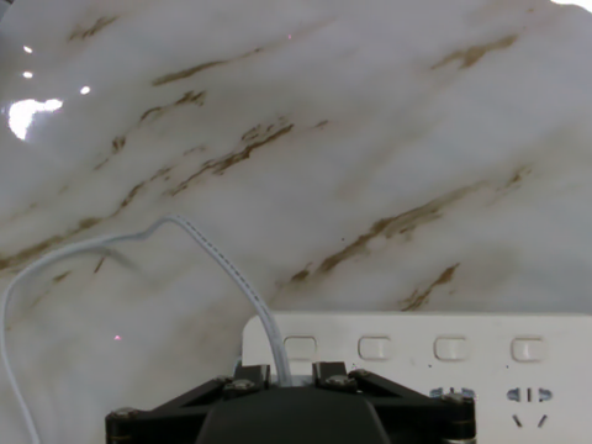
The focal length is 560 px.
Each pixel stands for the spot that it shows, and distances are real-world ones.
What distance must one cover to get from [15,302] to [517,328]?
300mm

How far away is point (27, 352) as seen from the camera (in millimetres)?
345

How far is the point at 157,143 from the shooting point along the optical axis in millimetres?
354

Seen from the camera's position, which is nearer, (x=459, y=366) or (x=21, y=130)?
(x=459, y=366)

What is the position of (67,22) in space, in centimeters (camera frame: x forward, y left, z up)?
(36.3, 14.8, 12.8)

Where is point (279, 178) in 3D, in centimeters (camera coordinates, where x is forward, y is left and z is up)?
(35.0, 1.0, 2.8)

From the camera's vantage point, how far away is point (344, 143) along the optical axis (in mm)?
351

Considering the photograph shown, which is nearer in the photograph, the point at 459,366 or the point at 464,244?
the point at 459,366

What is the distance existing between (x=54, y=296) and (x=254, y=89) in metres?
0.180

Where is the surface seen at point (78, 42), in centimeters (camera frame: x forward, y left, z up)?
(36.1, 14.0, 11.5)

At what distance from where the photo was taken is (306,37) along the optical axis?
357mm

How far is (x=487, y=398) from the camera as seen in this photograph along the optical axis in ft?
1.005

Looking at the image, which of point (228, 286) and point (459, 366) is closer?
point (459, 366)

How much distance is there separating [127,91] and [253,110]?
0.081 metres

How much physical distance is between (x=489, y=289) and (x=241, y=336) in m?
0.154

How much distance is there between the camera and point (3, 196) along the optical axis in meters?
0.354

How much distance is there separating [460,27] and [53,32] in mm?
260

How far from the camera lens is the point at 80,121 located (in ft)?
1.170

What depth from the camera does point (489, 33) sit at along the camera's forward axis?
1.160 ft

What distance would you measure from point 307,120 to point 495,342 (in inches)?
6.78

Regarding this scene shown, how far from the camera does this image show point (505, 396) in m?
0.306
